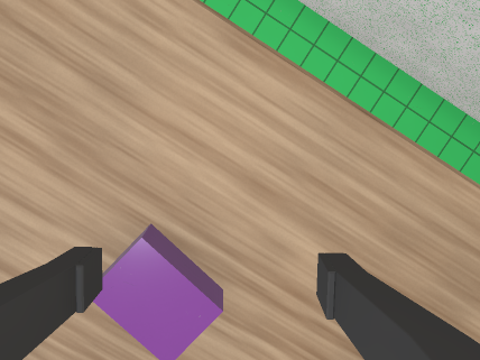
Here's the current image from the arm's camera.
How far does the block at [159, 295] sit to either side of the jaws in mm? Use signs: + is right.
-22
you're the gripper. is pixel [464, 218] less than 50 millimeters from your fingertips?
no
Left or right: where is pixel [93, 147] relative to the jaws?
left
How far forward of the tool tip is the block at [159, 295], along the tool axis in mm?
24
